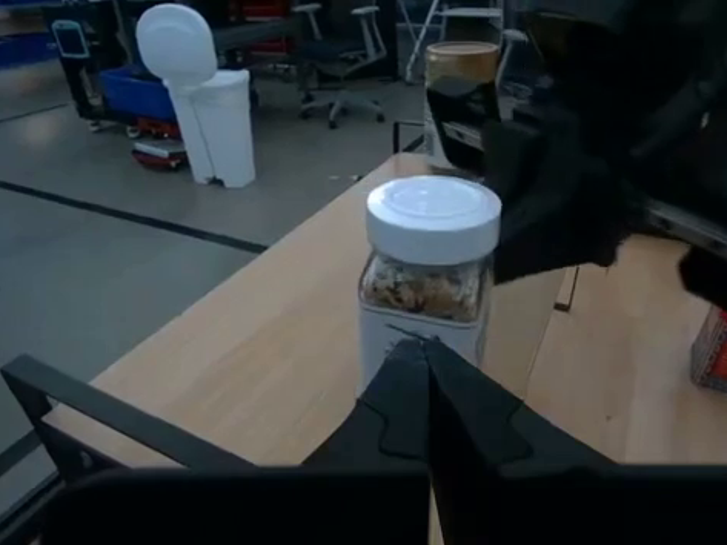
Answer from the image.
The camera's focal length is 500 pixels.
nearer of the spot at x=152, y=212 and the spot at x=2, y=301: the spot at x=2, y=301
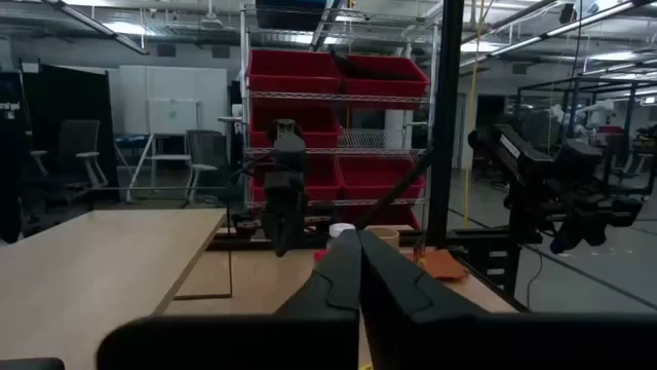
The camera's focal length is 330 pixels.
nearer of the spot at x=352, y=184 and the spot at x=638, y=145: the spot at x=352, y=184
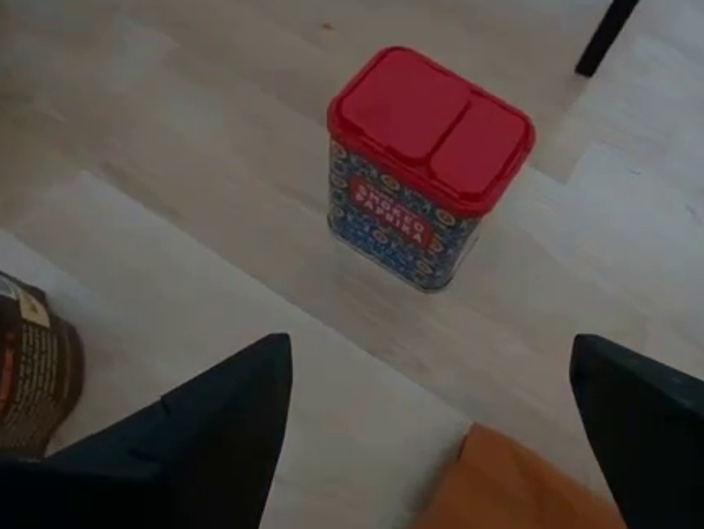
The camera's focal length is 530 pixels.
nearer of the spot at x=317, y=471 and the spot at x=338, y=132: the spot at x=338, y=132
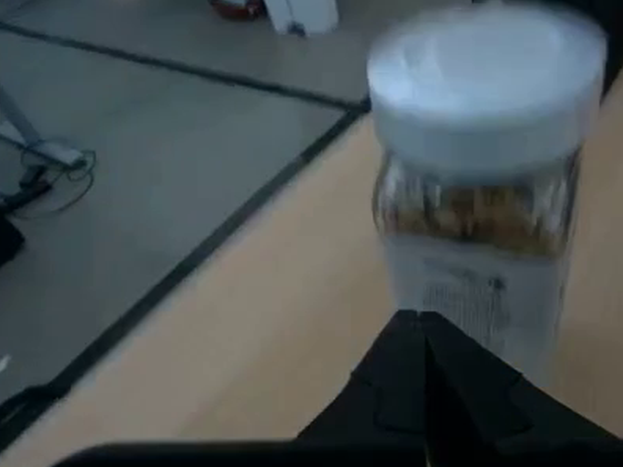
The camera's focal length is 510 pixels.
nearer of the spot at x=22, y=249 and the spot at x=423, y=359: the spot at x=423, y=359
